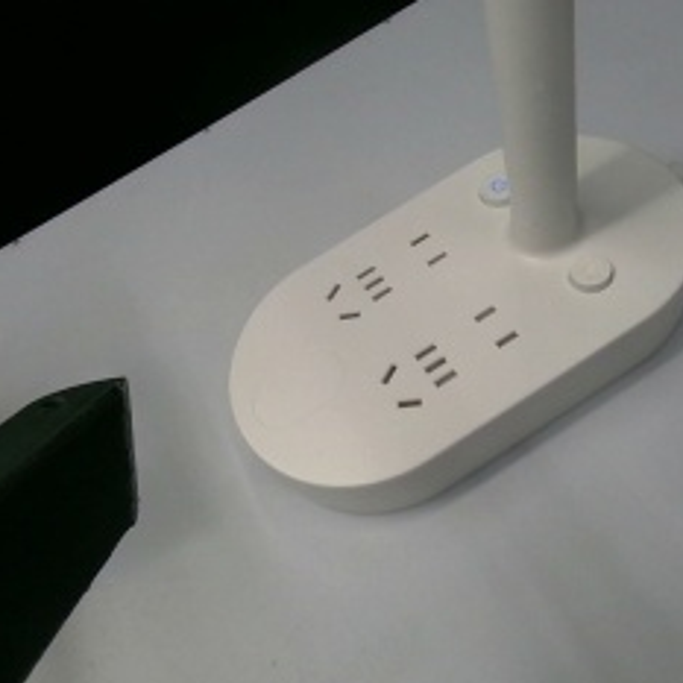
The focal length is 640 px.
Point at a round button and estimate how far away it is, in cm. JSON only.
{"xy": [593, 271], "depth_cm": 21.6}
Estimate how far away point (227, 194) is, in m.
0.343
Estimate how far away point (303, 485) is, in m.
0.212
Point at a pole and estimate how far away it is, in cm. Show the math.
Pixel: (534, 121)
Endpoints: (504, 127), (575, 125)
Apparent size = √((575 - 504)² + (127 - 125)²) = 71 px
True size ≈ 2.1 cm
Depth = focal length × true size / apparent size = 640 × 2.1 / 71 = 18.9 cm
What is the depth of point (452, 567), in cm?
21.0
